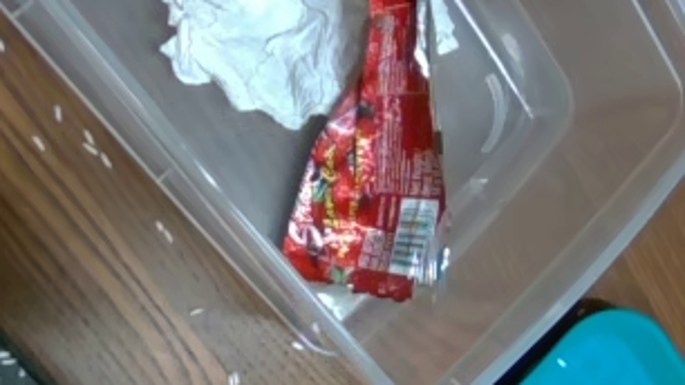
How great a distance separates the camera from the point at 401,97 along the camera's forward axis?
303 mm

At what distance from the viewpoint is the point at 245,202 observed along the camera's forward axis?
312 millimetres

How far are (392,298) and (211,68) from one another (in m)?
0.122

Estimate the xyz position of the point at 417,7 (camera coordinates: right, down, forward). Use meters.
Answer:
(0.029, -0.072, 0.294)

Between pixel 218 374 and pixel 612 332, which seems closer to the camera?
pixel 218 374

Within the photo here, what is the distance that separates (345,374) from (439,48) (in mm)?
161

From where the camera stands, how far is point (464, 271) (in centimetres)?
34.7

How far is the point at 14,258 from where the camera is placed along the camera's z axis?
0.922 feet

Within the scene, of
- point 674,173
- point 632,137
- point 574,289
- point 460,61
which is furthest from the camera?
point 460,61

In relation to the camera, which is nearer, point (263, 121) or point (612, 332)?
point (263, 121)

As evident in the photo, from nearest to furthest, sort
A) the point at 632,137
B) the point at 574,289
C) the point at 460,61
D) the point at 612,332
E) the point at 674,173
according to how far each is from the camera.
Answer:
the point at 574,289 < the point at 674,173 < the point at 632,137 < the point at 460,61 < the point at 612,332

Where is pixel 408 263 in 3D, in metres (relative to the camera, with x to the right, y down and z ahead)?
(0.027, 0.030, 0.308)

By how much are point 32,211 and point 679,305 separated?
0.355 m

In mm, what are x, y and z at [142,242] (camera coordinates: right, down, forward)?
(-85, 21, 302)

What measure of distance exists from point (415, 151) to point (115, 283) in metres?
0.137

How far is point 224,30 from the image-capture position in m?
0.301

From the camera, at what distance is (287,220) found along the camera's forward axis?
318mm

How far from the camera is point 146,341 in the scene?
30.2cm

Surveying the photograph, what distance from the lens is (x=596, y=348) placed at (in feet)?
1.304

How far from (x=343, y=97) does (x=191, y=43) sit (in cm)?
6.8

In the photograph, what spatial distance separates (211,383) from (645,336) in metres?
0.239

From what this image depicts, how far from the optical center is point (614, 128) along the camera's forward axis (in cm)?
33.1
